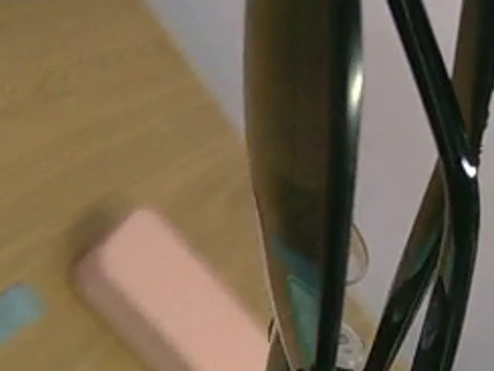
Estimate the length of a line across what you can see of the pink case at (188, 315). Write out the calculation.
Real span ≈ 7.2 cm
Edge pixels: (142, 358), (223, 284)
Apparent span = sqrt((223 - 142)^2 + (358 - 284)^2) = 110 px
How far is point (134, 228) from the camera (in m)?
0.480
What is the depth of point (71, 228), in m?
0.485
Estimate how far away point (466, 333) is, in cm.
74.3
